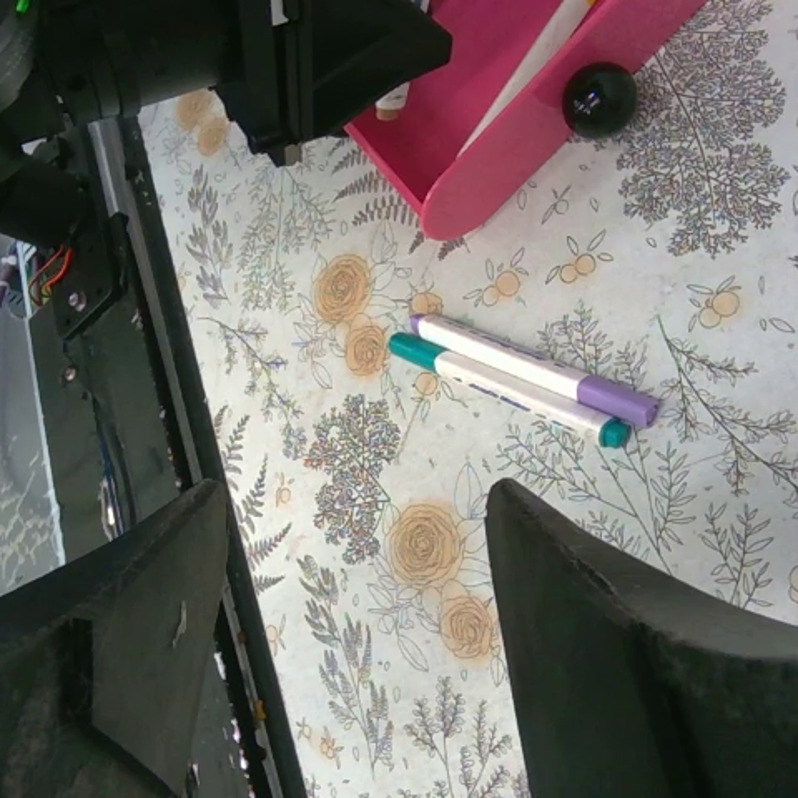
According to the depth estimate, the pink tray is 0.318 meters from the camera.
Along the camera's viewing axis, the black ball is 0.289 meters out.
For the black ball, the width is 0.029 meters.
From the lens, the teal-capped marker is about 0.300 meters away.
